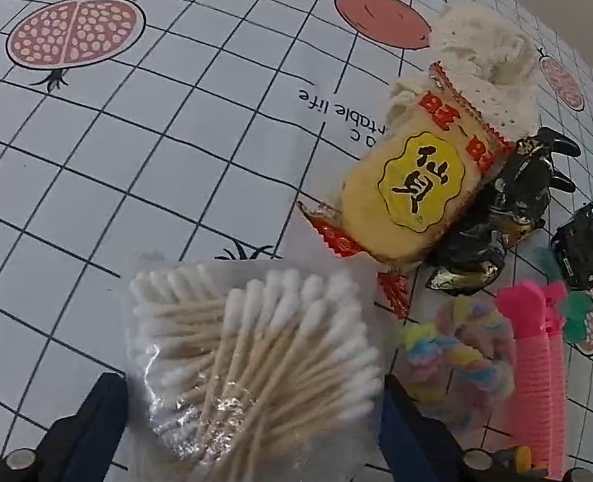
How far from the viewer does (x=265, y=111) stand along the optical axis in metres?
0.173

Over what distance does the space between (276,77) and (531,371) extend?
7.20 inches

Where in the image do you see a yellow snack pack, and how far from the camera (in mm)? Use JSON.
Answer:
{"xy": [415, 192], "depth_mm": 145}

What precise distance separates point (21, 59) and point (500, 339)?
0.832 feet

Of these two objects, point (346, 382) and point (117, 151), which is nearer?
point (346, 382)

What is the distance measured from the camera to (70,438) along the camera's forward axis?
0.068 metres

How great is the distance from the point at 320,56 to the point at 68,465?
20.7 cm

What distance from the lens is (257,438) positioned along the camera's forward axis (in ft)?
0.321

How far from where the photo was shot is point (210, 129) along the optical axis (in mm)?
161

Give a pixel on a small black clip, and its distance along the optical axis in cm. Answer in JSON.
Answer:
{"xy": [581, 248], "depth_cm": 17.5}

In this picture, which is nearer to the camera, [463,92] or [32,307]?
[32,307]

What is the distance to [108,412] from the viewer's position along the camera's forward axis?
8.6 cm

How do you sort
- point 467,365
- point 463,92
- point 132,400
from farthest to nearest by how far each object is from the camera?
point 463,92 > point 467,365 > point 132,400

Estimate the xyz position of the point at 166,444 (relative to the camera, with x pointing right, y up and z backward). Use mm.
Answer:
(-35, -56, -96)

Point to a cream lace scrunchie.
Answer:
[487, 69]

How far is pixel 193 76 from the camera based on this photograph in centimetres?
16.9

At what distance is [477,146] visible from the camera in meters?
0.153

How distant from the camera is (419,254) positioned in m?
0.150

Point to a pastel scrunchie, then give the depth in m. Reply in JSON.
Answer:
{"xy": [454, 369], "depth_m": 0.144}

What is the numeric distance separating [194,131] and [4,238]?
0.289ft

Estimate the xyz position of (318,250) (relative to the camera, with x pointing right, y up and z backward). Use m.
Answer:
(0.009, -0.004, -0.156)

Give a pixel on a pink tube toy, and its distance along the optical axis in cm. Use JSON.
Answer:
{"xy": [537, 382], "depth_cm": 15.1}
